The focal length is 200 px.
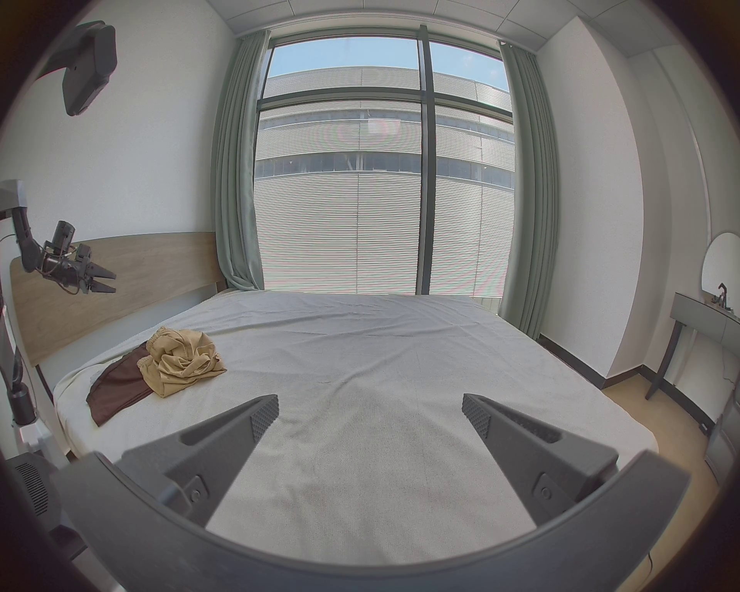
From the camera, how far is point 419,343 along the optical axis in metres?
0.758

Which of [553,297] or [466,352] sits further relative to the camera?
[553,297]

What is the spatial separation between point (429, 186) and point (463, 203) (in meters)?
0.297

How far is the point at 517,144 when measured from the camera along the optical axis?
43.54 inches

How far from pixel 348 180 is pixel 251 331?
1.239 m

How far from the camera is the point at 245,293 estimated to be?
1387mm

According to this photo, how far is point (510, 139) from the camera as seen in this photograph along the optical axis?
1.195 metres

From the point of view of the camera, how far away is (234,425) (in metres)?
0.058

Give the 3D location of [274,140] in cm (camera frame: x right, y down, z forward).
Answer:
(-76.5, -125.9, 125.6)

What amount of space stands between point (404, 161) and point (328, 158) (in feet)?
1.938

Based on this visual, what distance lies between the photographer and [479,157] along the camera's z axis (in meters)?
1.254

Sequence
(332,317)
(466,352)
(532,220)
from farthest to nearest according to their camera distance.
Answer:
1. (532,220)
2. (332,317)
3. (466,352)

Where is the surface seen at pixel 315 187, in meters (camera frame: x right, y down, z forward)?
(-0.416, -0.828, 1.380)

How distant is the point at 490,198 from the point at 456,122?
68.0 centimetres

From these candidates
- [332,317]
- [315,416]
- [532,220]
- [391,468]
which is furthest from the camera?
[532,220]

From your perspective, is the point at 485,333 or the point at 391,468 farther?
the point at 485,333

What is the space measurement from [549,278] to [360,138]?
192.0 cm

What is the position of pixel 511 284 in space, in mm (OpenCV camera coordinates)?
(1127, -95, 1380)

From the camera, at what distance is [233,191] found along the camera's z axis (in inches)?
47.81

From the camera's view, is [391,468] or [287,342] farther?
[287,342]

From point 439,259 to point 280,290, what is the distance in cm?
130.8

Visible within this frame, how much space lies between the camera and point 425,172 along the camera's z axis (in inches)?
51.62

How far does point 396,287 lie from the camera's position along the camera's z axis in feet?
5.285
